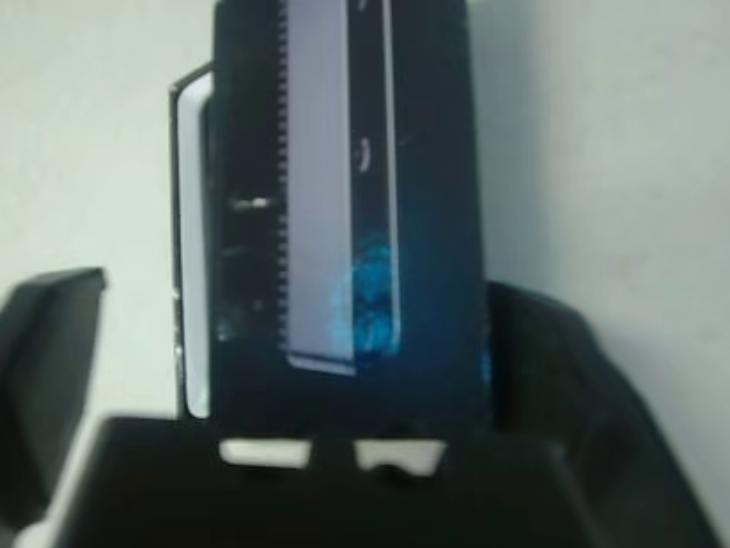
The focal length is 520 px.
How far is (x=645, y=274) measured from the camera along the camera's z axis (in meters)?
0.11

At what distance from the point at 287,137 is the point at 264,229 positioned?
2.0 cm

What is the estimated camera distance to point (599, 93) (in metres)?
0.12

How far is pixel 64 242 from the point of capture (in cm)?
20.0

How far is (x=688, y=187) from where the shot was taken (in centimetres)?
11.2

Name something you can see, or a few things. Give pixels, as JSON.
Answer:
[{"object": "box", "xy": [192, 238]}]

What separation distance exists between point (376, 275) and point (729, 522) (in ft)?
0.24

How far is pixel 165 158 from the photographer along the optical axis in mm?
184

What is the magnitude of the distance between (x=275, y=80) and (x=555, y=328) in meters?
0.07

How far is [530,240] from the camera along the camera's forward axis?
12.3cm

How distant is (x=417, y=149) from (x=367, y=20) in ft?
0.10

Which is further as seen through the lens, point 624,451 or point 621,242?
point 621,242

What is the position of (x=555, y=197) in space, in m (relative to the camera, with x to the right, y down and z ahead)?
(0.041, -0.016, 0.123)

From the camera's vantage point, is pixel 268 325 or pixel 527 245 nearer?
pixel 268 325

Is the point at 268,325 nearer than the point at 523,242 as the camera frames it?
Yes

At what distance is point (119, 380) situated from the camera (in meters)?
0.17

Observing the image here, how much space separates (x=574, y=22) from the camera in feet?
0.43

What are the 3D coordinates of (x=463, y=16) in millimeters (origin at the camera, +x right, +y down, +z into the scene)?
(19, -50, 112)
